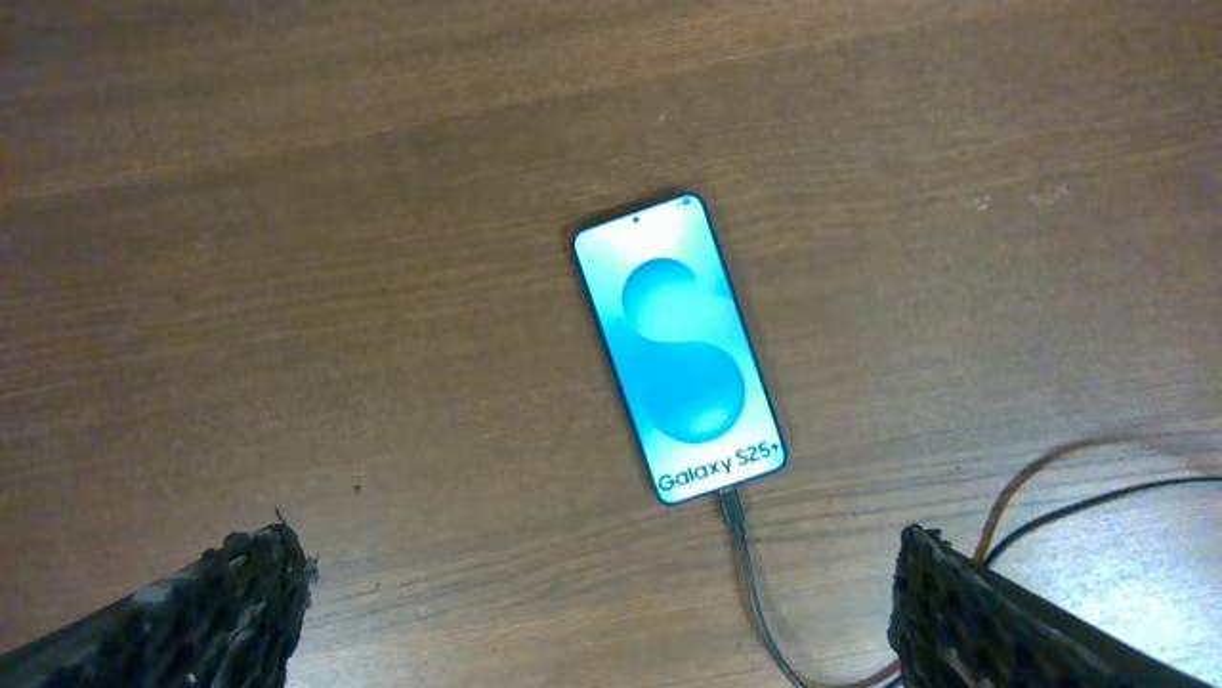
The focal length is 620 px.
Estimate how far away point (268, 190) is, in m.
0.344
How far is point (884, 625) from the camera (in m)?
0.351
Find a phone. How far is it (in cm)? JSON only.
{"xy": [652, 266], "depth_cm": 33.6}
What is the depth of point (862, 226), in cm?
34.4
